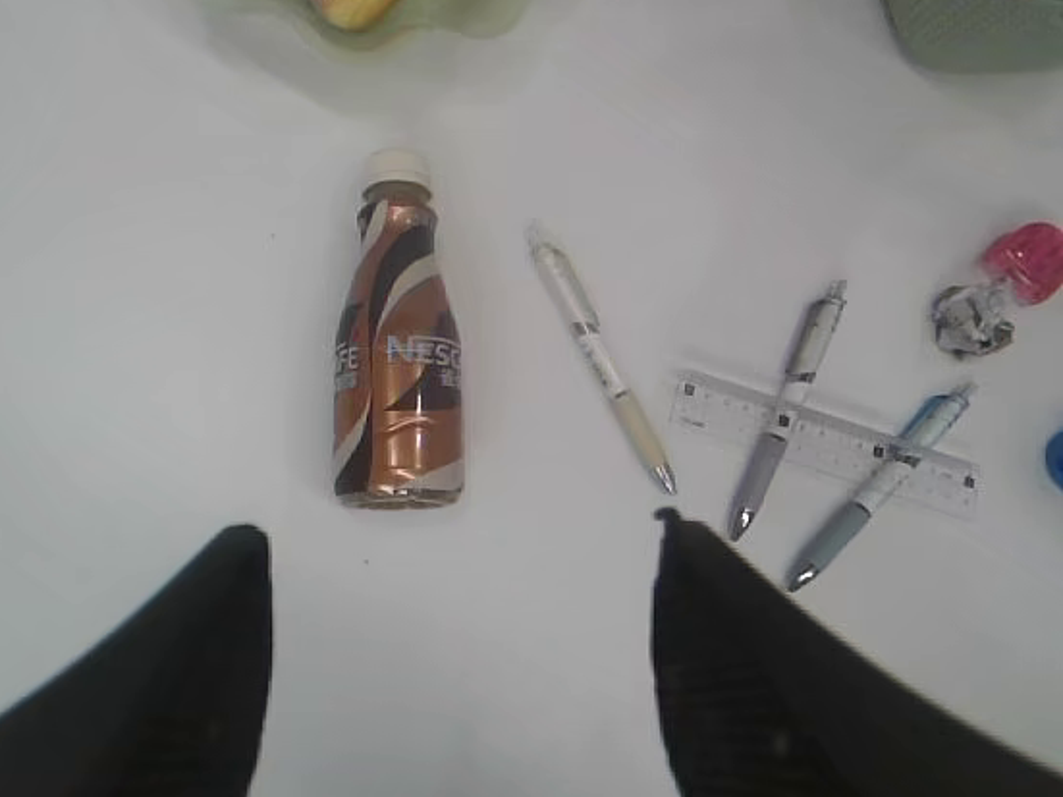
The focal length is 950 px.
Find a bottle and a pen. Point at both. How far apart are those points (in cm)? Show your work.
Bottle: pixel (396, 348), depth ≈ 40.4 cm
Pen: pixel (554, 267), depth ≈ 47.2 cm
Difference across the image ≈ 8.5 cm
Depth difference = 47.2 - 40.4 = 6.8 cm
Distance = sqrt(difference across the image^2 + depth difference^2) = sqrt(8.5^2 + 6.8^2) = 10.9 cm
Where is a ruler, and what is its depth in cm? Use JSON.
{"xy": [838, 448], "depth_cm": 47.9}
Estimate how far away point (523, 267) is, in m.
0.479
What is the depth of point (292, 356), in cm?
45.2
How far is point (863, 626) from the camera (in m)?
0.467
